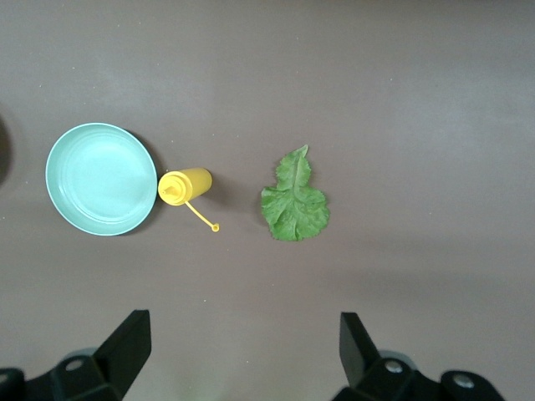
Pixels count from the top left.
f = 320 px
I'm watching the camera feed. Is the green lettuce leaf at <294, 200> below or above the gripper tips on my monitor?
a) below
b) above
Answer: b
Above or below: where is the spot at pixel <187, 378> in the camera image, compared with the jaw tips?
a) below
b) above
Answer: a
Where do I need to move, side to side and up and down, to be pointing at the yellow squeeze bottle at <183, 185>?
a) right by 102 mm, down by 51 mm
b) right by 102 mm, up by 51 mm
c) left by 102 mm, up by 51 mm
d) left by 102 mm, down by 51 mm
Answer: c
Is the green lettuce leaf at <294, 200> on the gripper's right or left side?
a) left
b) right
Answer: b
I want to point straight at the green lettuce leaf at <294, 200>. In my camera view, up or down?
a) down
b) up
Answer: b
